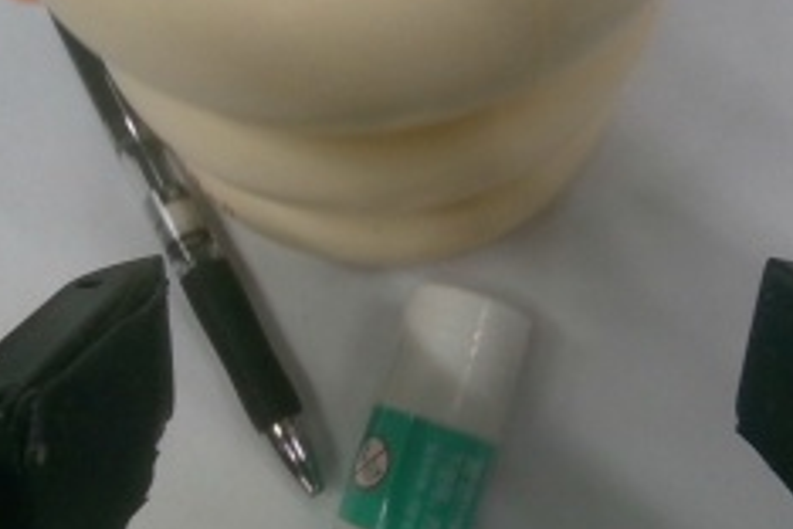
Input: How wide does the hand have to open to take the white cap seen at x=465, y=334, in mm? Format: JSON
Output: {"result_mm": 23}
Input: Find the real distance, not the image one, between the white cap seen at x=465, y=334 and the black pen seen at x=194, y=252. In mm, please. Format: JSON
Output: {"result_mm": 63}
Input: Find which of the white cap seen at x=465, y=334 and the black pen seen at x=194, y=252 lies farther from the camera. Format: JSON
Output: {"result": "black pen"}
